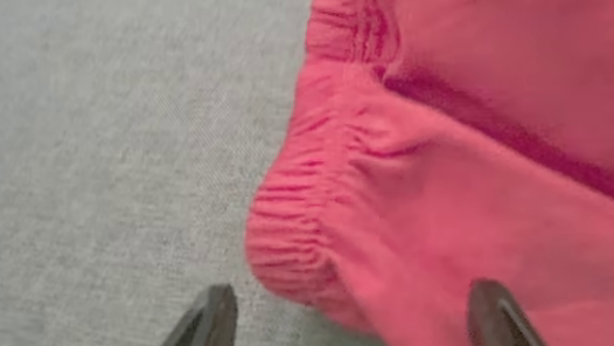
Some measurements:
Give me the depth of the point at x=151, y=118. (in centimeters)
roughly 17.4 centimeters
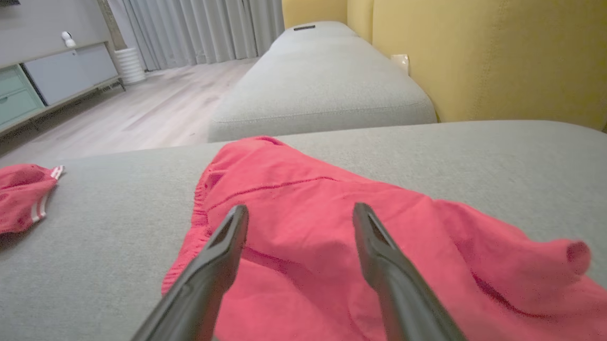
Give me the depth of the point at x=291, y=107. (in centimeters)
roughly 62.0 centimeters
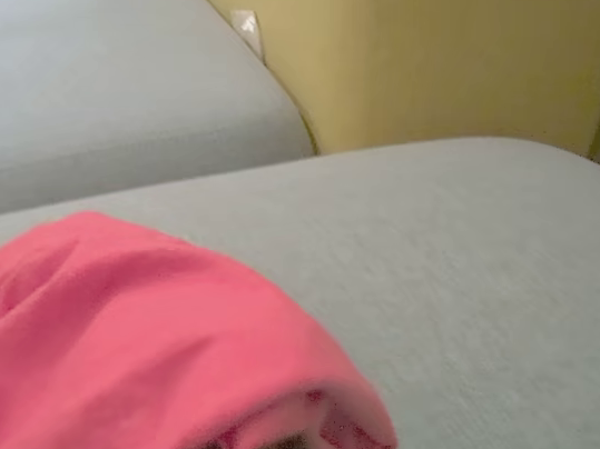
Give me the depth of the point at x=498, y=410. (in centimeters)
roughly 23.2 centimeters
